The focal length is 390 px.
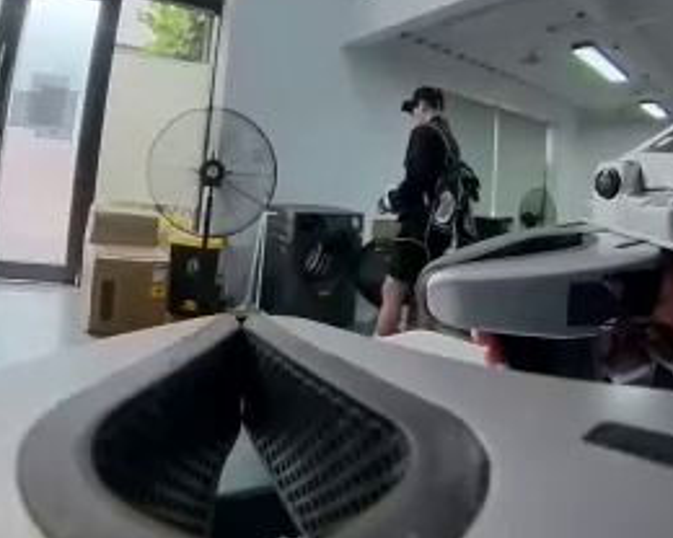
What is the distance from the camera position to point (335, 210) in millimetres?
2978

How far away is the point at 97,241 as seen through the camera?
7.948 ft

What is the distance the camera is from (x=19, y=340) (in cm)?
187.5

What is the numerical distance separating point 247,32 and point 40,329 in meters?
2.844

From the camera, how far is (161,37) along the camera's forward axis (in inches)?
104.85

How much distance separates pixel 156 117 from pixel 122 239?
1.119 metres

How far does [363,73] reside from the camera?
3680 millimetres

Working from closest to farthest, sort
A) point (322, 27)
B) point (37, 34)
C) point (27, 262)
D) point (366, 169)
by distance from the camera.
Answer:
point (37, 34), point (27, 262), point (322, 27), point (366, 169)

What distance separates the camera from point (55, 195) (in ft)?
8.403

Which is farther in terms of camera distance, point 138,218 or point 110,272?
point 138,218

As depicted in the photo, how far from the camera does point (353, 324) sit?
3.275 m

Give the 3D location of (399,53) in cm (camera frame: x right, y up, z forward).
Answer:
(79.2, 228.0, 388.5)

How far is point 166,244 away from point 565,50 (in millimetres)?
4512

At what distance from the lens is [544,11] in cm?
284.9

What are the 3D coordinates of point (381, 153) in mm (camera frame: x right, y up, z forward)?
(502, 1170, 4043)

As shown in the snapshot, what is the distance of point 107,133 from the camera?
2650 mm

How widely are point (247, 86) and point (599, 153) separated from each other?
6.484 m

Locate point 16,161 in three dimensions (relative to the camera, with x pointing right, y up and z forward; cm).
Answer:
(-243.2, 66.4, 230.5)

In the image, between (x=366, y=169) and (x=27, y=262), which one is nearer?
(x=27, y=262)

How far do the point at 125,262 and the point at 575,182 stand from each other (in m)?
7.236

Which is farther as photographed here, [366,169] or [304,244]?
[366,169]

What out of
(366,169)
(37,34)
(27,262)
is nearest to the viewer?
(37,34)

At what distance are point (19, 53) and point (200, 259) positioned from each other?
7.209 feet
